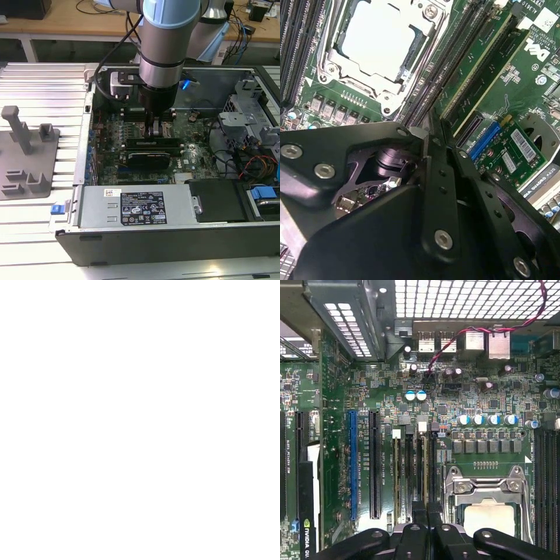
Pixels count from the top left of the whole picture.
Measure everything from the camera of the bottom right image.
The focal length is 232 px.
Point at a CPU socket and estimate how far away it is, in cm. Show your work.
Location: (491, 514)
Opposite edges: (445, 504), (529, 504)
Span in the image = 529 - 445 = 84 px
True span ~ 7.3 cm
Depth = focal length * true span / span in the image = 232 * 7.3 / 84 = 20.2 cm
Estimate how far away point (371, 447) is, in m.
0.196
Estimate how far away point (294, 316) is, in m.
0.114
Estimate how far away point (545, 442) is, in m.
0.202
